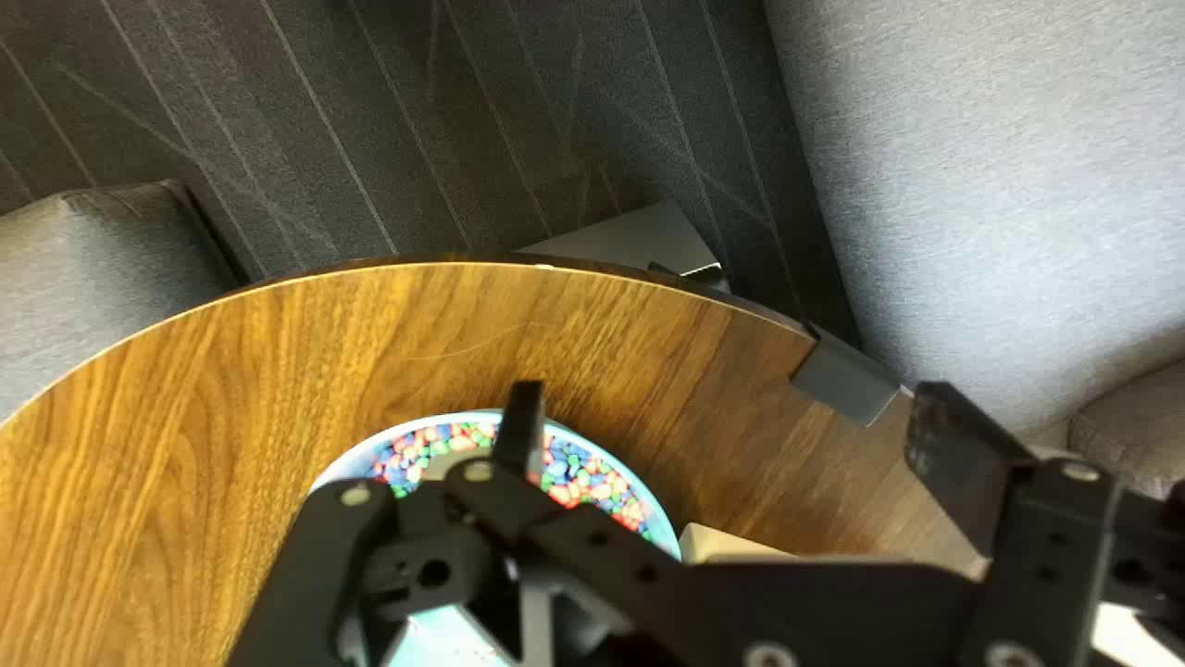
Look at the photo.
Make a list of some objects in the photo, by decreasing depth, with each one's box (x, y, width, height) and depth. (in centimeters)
- dark gray metal bracket: [518, 201, 212, 91]; 125.2 cm
- gray upholstered chair: [0, 182, 241, 239]; 104.7 cm
- gray upholstered chair: [766, 0, 419, 495]; 94.8 cm
- dark gray metal bracket: [791, 327, 109, 100]; 33.6 cm

